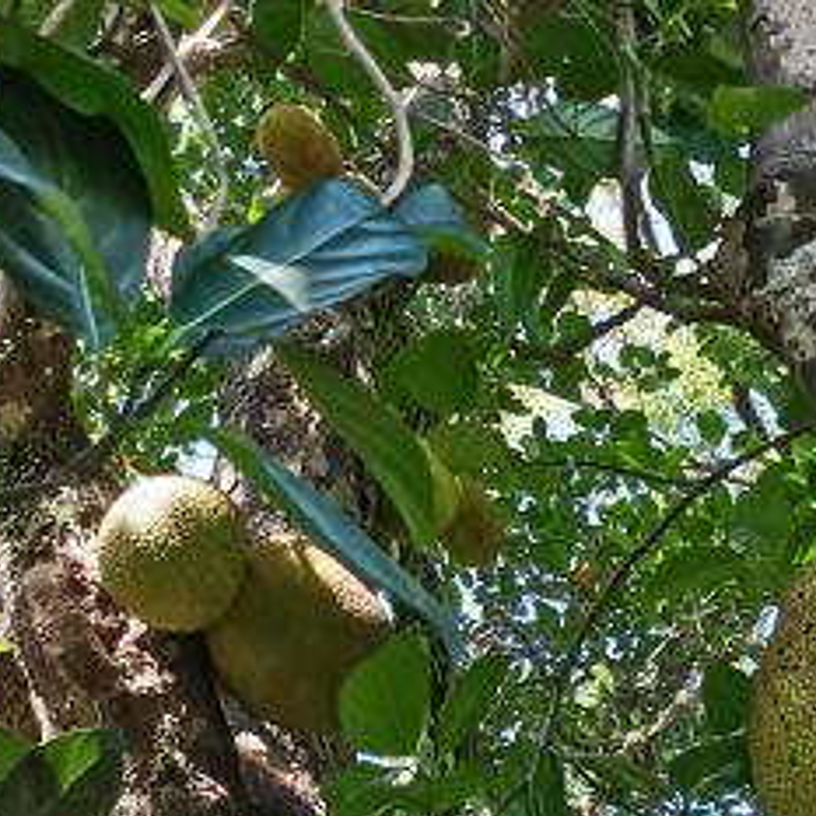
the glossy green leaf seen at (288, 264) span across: 0.06 meters
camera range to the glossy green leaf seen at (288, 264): 1.77 meters
